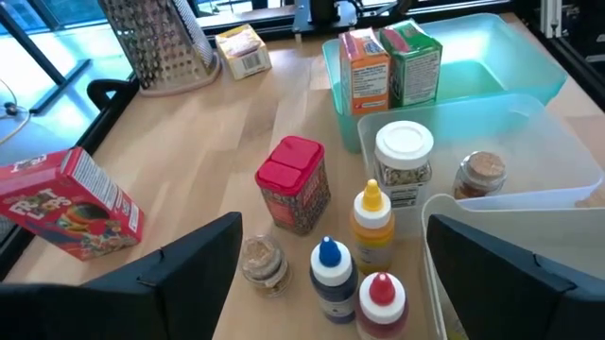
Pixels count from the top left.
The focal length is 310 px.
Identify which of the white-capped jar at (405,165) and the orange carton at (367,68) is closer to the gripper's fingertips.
white-capped jar
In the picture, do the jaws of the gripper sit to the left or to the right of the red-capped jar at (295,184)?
right
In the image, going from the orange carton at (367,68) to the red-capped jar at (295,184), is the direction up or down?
down
